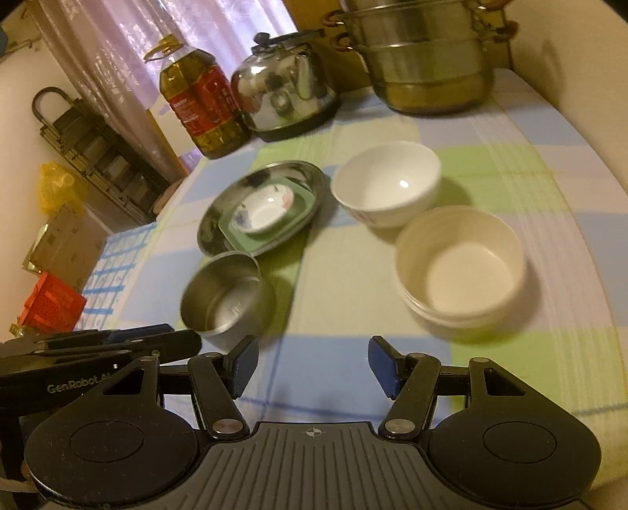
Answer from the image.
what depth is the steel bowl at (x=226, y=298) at I'd say 379 millimeters.
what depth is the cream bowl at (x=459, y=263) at I'd say 274 millimeters.
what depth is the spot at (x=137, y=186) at I'd say 2063 millimeters.
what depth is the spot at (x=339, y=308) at I'd say 303 millimeters.
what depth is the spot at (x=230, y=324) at I'd say 290 millimeters.
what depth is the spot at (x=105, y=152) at I'd say 1779 millimeters.
